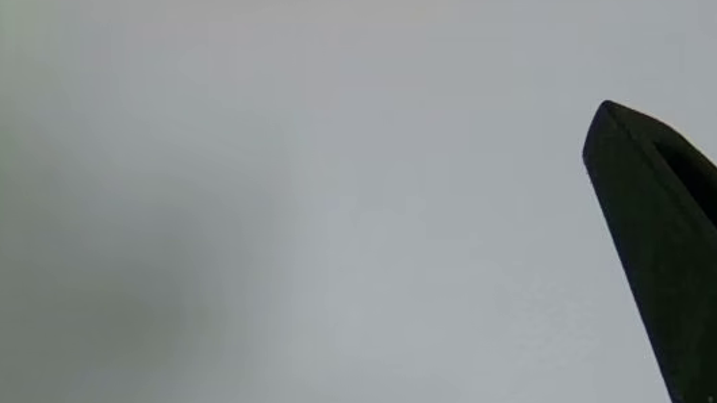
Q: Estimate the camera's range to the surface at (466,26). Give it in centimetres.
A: 36.6
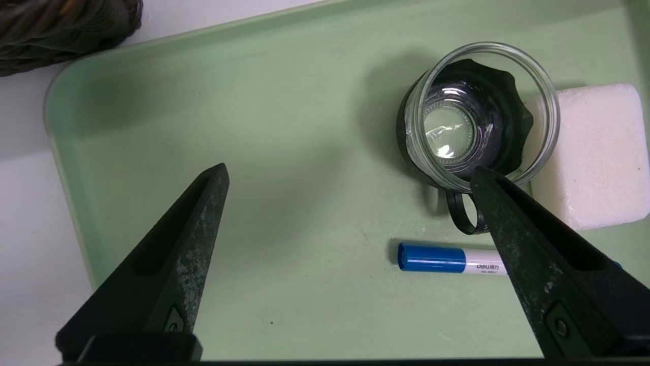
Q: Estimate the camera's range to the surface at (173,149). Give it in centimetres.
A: 19.8
